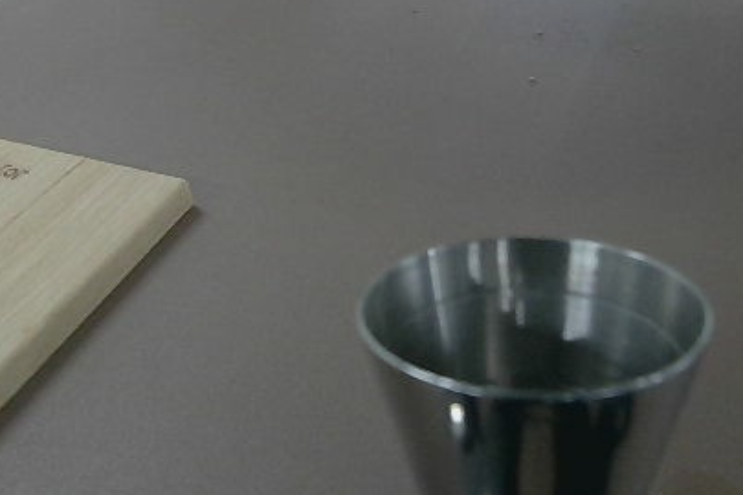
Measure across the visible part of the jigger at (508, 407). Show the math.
Actual span ≈ 3.8 cm
Opposite edges: (391, 407), (679, 407)
Span in pixels = 679 - 391 = 288 px
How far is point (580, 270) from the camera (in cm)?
14.0
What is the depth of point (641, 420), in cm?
10.4
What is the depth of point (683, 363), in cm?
10.7
